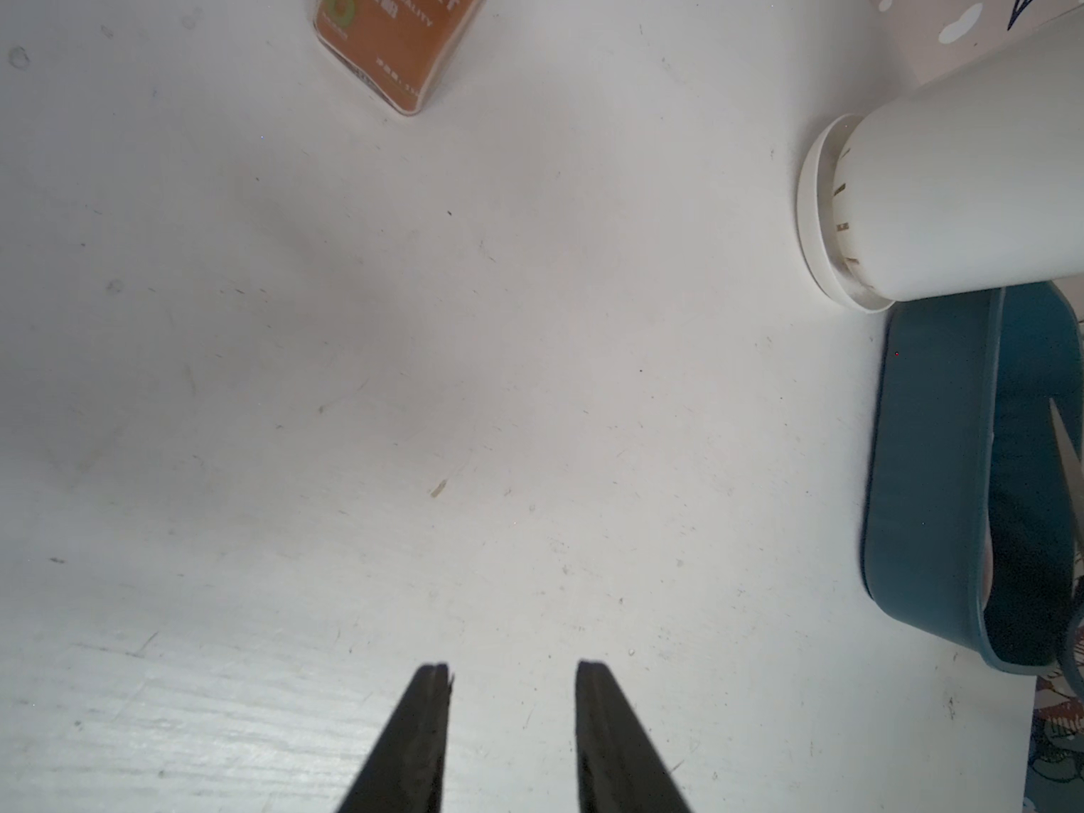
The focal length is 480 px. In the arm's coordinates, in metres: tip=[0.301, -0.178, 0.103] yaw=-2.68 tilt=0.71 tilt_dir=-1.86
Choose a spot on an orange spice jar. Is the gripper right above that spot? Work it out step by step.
Orange spice jar: pixel (392, 37)
Where the gripper would land: (387, 564)
Error right in the picture: about -0.007 m
Error up in the picture: about 0.161 m
Picture right, in the arm's axes = (cos(yaw), sin(yaw)) = (cos(-2.68), sin(-2.68)) = (-0.895, -0.445)
Picture up, in the arm's axes = (-sin(yaw), cos(yaw)) = (0.445, -0.895)
Move = error right * picture right + error up * picture up = -0.007 * (-0.895, -0.445) + 0.161 * (0.445, -0.895) = (0.078, -0.141) m
Goal = tip + move = (0.301, -0.178) + (0.078, -0.141) = (0.379, -0.319) m
Length of the move = sqrt(0.078^2 + (-0.141)^2) = 0.161 m
Lined up (within 0.02 m)? 0.161 >= 0.02, so no
